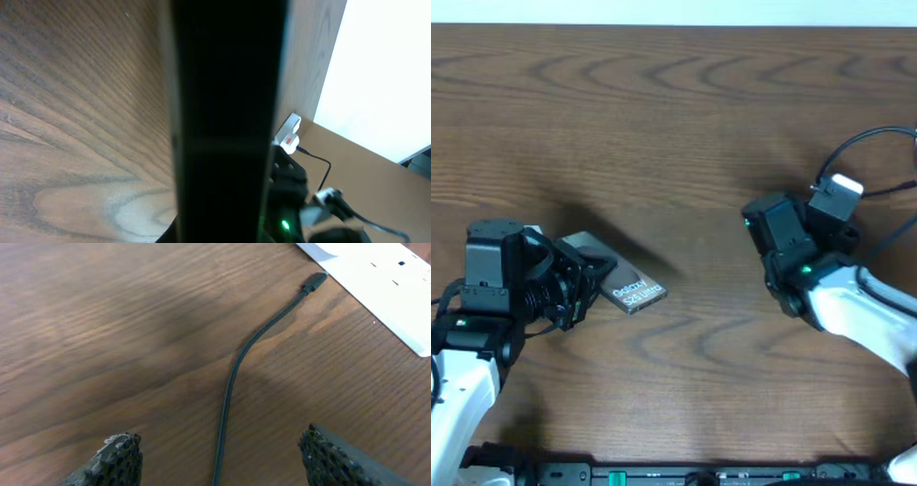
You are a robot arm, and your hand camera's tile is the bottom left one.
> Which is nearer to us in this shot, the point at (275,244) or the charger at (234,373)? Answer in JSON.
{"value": "charger at (234,373)"}
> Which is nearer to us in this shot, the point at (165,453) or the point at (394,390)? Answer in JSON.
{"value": "point at (165,453)"}
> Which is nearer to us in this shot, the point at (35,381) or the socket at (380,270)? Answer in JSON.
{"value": "point at (35,381)"}
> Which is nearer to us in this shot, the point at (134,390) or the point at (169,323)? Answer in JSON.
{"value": "point at (134,390)"}
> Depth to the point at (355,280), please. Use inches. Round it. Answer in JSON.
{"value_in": 9}
